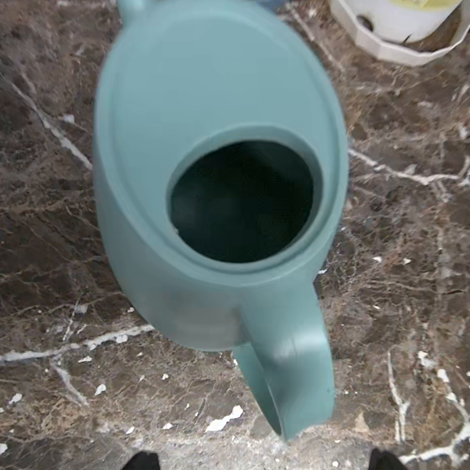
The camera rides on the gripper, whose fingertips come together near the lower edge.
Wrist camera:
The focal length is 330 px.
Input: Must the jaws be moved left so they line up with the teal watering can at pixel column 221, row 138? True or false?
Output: True.
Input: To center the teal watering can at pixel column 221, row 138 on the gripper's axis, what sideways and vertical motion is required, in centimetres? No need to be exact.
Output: 1 to the left; 8 up
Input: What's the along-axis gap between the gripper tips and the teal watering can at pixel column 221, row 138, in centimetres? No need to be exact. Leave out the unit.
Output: 4
